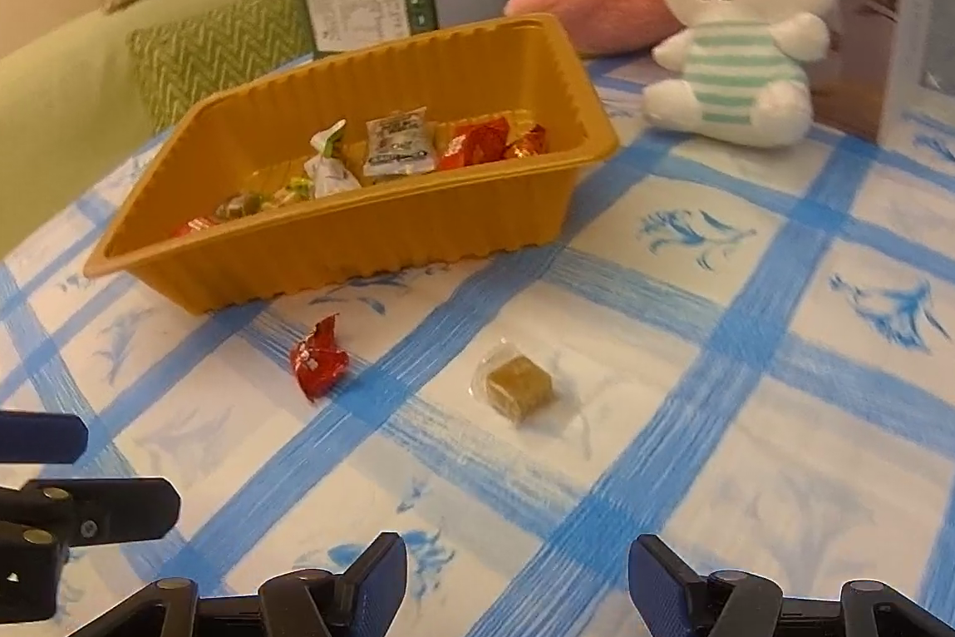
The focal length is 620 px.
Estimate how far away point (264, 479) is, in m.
0.241
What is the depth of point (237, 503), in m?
0.234
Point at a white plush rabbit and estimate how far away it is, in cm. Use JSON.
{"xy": [742, 22], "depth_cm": 30.2}
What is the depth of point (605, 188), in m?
0.340
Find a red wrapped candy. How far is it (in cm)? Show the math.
Position in the image: (318, 355)
Edges: (309, 333), (330, 392)
Size in pixels = √((330 - 309)² + (392 - 333)²) = 63 px
Real size ≈ 2.8 cm
Distance = focal length · real size / size in pixels = 620 · 2.8 / 63 = 27.6 cm
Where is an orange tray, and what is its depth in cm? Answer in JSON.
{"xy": [568, 155], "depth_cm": 24.4}
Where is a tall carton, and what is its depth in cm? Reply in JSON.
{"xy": [883, 6], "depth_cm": 29.0}
